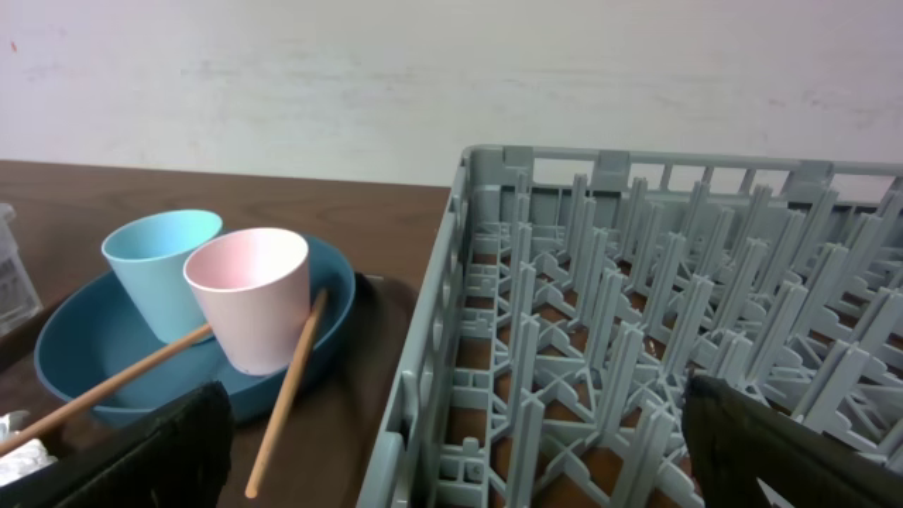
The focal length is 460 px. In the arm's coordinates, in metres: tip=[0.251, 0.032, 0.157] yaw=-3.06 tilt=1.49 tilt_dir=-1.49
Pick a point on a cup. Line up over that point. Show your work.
Cup: pixel (246, 270)
Going straight down, the gripper lands: below the picture
Error right in the picture ≈ -0.147 m
Error up in the picture ≈ 0.213 m
Picture right, in the arm's axes = (cos(yaw), sin(yaw)) = (cos(-3.06), sin(-3.06)) = (-0.997, -0.082)
Picture up, in the arm's axes = (-sin(yaw), cos(yaw)) = (0.082, -0.997)
Move = error right * picture right + error up * picture up = -0.147 * (-0.997, -0.082) + 0.213 * (0.082, -0.997) = (0.164, -0.200) m
New position = tip + move = (0.251, 0.032) + (0.164, -0.200) = (0.415, -0.168) m
Distance to move = sqrt(0.164^2 + (-0.200)^2) = 0.259 m
Lined up before moving (within 0.02 m)? 0.259 >= 0.02, so no
